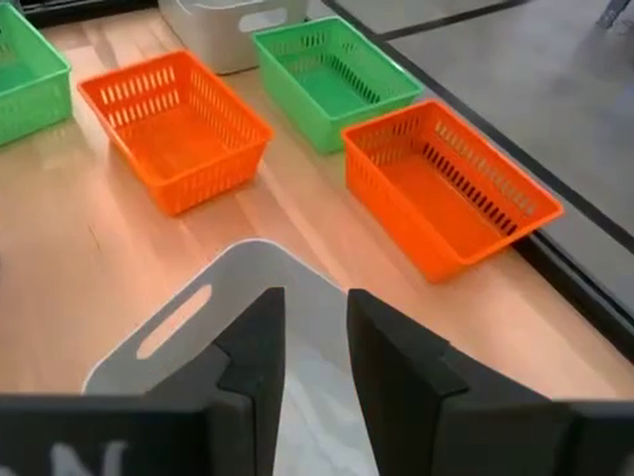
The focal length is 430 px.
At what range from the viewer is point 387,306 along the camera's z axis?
0.10 metres

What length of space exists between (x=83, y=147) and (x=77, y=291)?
159mm

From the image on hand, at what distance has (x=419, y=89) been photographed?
41.2cm

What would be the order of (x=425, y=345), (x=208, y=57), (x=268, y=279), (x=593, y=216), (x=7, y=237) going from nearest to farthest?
1. (x=425, y=345)
2. (x=268, y=279)
3. (x=7, y=237)
4. (x=208, y=57)
5. (x=593, y=216)

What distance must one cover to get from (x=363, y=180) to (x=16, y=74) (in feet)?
1.28

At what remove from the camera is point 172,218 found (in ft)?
1.17

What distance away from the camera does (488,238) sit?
0.39 metres

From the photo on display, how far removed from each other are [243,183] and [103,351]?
7.32 inches

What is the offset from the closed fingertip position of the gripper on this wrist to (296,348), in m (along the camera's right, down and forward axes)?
(-0.015, 0.060, 0.198)

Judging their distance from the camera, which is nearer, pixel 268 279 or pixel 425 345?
pixel 425 345

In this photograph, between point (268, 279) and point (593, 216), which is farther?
point (593, 216)

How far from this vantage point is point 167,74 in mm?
411

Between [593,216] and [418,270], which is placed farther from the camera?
[593,216]

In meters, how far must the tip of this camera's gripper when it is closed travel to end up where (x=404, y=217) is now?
0.24

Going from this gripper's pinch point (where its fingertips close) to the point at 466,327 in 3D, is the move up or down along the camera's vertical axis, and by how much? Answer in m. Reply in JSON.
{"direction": "down", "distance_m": 0.049}

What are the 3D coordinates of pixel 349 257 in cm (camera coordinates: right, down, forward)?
(2.6, 1.6, 36.0)

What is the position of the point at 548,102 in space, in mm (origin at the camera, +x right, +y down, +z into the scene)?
(1035, -608, 2022)

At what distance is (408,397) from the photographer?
0.231ft

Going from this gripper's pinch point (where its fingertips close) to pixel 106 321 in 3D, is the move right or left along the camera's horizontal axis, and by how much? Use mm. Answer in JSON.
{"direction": "left", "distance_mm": 153}

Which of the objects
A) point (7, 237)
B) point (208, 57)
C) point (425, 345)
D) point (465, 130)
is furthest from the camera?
point (208, 57)

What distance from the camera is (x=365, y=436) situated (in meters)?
0.28

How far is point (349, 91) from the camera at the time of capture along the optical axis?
0.48 metres

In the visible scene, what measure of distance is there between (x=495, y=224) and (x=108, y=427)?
0.40m

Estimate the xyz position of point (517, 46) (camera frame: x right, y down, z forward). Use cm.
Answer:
(102.0, -98.0, 229.5)

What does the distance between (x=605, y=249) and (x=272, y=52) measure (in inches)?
59.01

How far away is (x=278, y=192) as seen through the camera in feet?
1.28

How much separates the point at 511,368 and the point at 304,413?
0.16 m
